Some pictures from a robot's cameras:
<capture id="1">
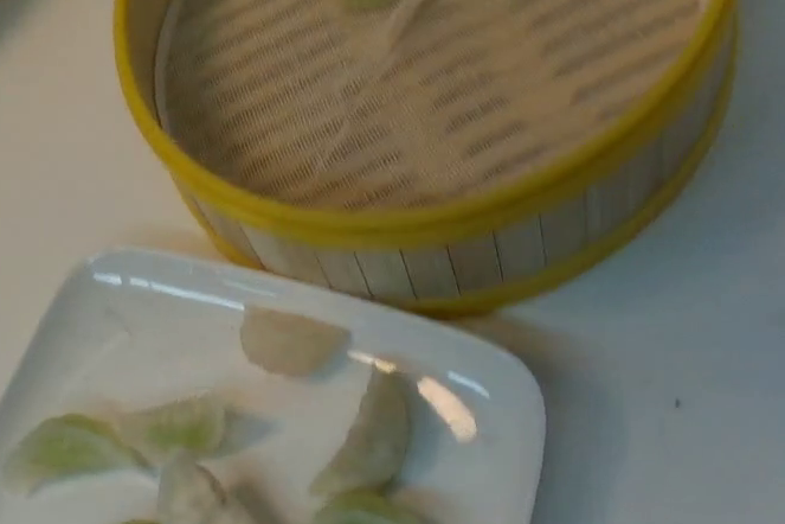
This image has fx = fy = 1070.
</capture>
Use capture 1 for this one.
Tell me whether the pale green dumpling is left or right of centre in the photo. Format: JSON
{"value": "left"}
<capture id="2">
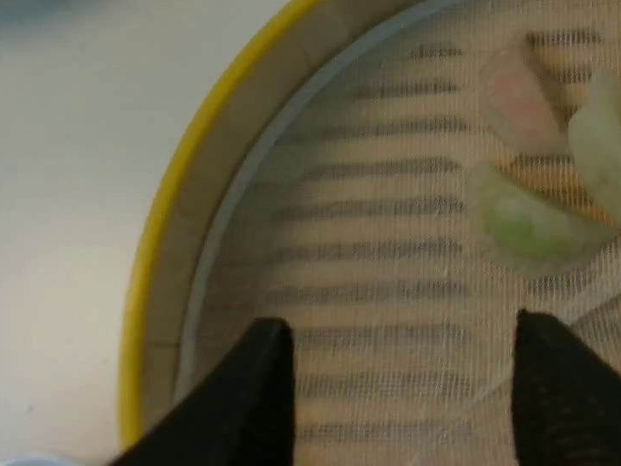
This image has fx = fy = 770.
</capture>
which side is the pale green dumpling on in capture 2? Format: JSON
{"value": "right"}
